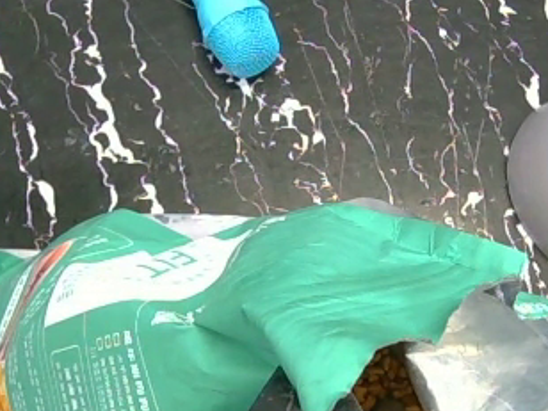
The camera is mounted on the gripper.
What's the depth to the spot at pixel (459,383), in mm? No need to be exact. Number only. 166
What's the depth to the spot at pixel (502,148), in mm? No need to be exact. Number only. 534
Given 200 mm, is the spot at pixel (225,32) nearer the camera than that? no
